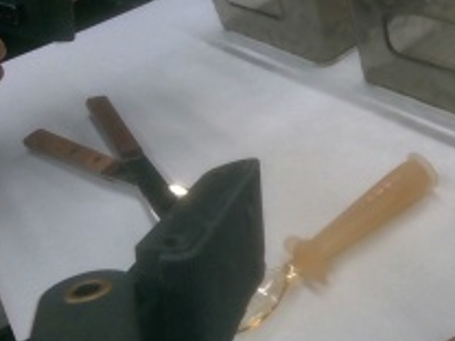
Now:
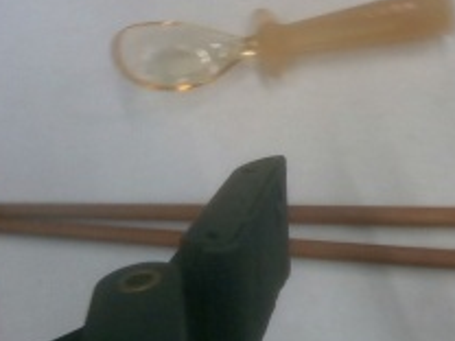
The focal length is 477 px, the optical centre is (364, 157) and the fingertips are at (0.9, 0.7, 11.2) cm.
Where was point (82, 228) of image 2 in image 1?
out of view
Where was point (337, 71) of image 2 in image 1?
[369, 251]
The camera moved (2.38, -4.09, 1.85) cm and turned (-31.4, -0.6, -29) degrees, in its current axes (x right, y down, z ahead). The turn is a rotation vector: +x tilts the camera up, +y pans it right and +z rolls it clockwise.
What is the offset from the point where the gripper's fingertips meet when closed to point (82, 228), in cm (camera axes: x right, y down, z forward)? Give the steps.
Same point in image 1: out of view, so can't triangulate
Estimated depth ≈ 16.3 cm
Right of the camera = (x - centre x) × depth / focal length = (82 - 364) × 16.3 / 477 = -9.6 cm
Down from the camera = (y - centre y) × depth / focal length = (228 - 157) × 16.3 / 477 = 2.4 cm
From the fingertips = (right, down, depth) - fingertips = (-9.6, 2.4, 16.3) - (0.9, 0.7, 11.2) = (-10.5, 1.7, 5.1) cm
If I closed now, would that point be between the fingertips? no
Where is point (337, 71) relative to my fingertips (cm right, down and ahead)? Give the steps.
Same point in image 1: (369, 251)
Lens distortion: small
With the camera's turn undone = (369, 251) rotated by (31.4, 0.6, 29) degrees = (394, -16)
Shift in y = -16 - 71 = -87 px
Pixels from centre = -16 - 157 = -173 px
Depth = (focal length × move down - pixels from centre × move ahead) / shift = (477 × (-4.09) - (-173) × 1.85) / (-87) = (-1950.93 - (-320.05)) / (-87) = -1630.88 / (-87) = 18.7 cm
Right of the camera = (x - centre x) × depth / focal length = (337 - 364) × 18.7 / 477 = -1.1 cm
Down from the camera = (y - centre y) × depth / focal length = (71 - 157) × 18.7 / 477 = -3.4 cm
From the fingertips = (right, down, depth) - fingertips = (-1.1, -3.4, 18.7) - (0.9, 0.7, 11.2) = (-2.0, -4.1, 7.5) cm
If I closed now, would that point be between the fingertips? no
